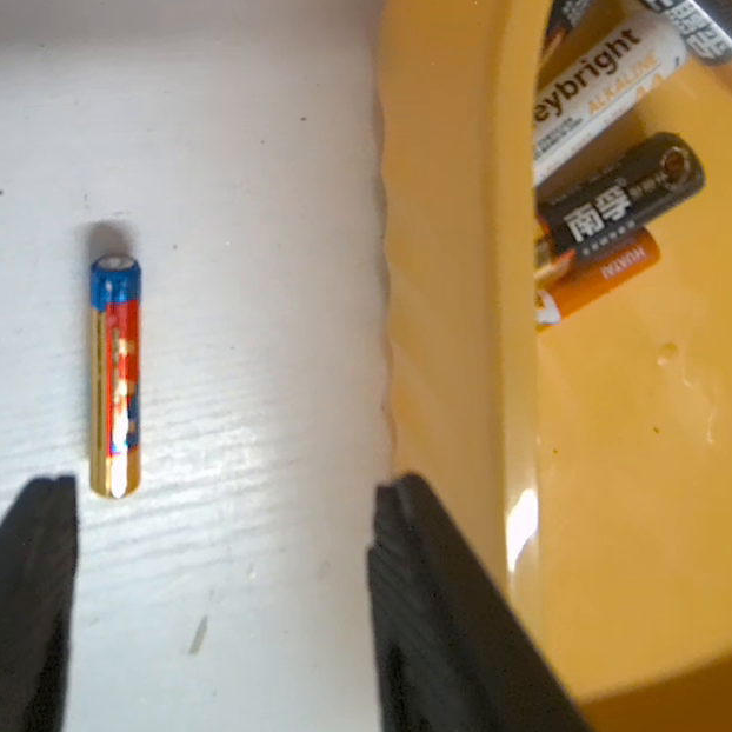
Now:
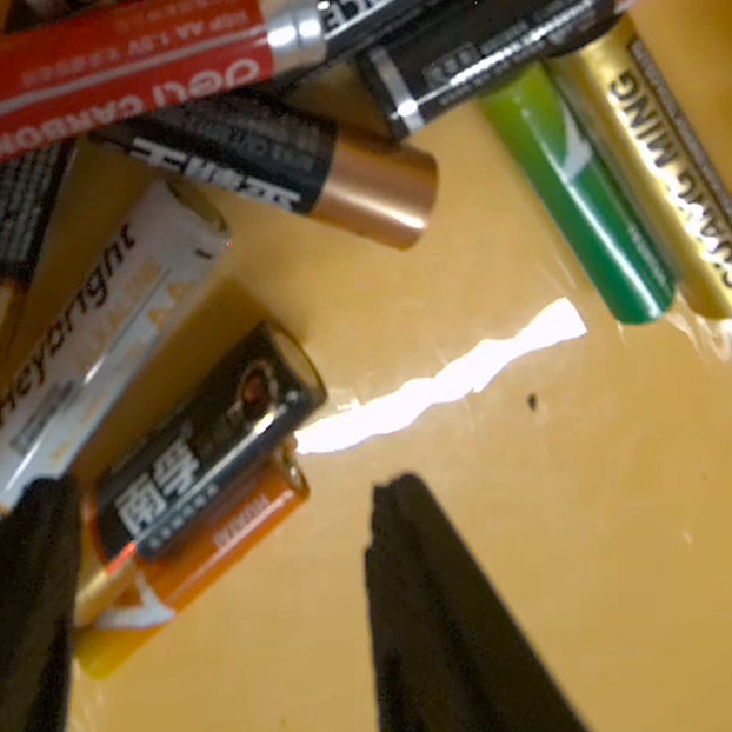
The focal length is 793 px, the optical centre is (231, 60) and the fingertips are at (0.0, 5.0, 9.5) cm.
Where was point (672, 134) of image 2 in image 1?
out of view
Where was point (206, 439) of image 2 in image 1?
[638, 189]
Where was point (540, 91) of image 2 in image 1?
out of view
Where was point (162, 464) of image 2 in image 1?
[603, 199]
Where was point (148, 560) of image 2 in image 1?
[569, 268]
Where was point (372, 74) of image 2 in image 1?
out of view
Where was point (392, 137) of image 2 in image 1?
out of view
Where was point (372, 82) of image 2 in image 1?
out of view
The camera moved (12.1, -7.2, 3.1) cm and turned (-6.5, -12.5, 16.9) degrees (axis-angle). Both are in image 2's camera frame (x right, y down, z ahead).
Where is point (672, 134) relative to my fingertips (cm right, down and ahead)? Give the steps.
Same point in image 1: out of view, so can't triangulate
Depth ≈ 11.0 cm
Right of the camera = (x − centre x) × depth ÷ focal length = (672 − 231) × 11.0 ÷ 793 = 6.1 cm
Down from the camera = (y − centre y) × depth ÷ focal length = (134 − 60) × 11.0 ÷ 793 = 1.0 cm
From the fingertips = (right, down, depth) − fingertips = (6.1, 1.0, 11.0) − (0.0, 5.0, 9.5) = (6.1, -4.0, 1.5) cm
Would the fingertips close on that exact spot? no
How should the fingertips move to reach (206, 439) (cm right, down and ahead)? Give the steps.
Same point in image 1: (638, 189)
Lens distortion: small
Without the rotation = (638, 189) rotated by (6.5, 12.5, -16.9) degrees = (895, -58)
Parallax in x = 895 − 206 = 689 px
Pixels from centre = 895 − 231 = 664 px
Depth = (focal length × move right − pixels from centre × move ahead) ÷ parallax = (793 × 12.1 − 664 × 3.1) ÷ 689 = (9595.3 − 2058.4) ÷ 689 = 7536.9 ÷ 689 = 10.9 cm
Right of the camera ≈ -0.3 cm
Down from the camera ≈ 4.9 cm
From the fingertips = (right, down, depth) − fingertips = (-0.3, 4.9, 10.9) − (0.0, 5.0, 9.5) = (-0.3, -0.1, 1.4) cm
Would the fingertips close on that exact spot? maybe
